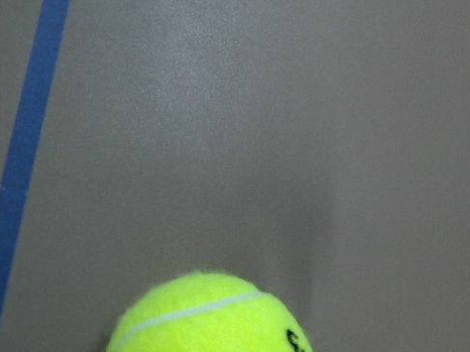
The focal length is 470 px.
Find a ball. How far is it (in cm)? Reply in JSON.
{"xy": [215, 344], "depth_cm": 12.9}
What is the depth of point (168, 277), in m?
0.19
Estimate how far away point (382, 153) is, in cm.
22.0
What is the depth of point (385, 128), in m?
0.22
